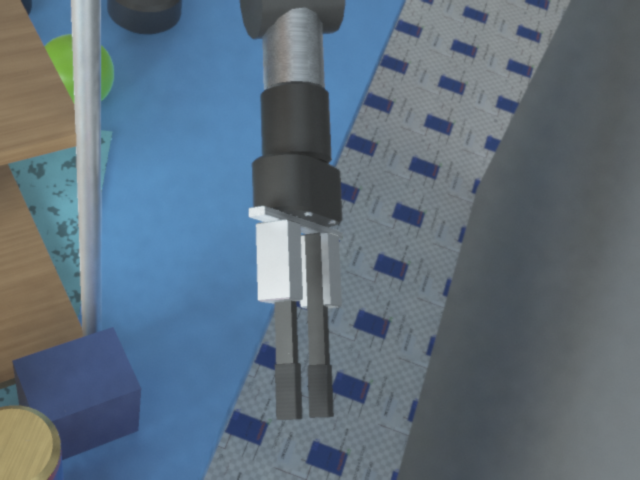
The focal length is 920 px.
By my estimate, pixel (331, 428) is 1.67 meters from the camera.
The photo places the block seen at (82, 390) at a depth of 0.59 meters.
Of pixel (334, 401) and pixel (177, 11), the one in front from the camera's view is pixel (177, 11).
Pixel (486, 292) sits 1.39 meters from the camera.
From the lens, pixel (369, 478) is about 1.62 meters away.
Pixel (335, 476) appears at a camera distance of 1.61 meters.
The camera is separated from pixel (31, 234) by 0.72 meters.
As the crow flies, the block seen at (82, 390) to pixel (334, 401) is 1.14 meters.
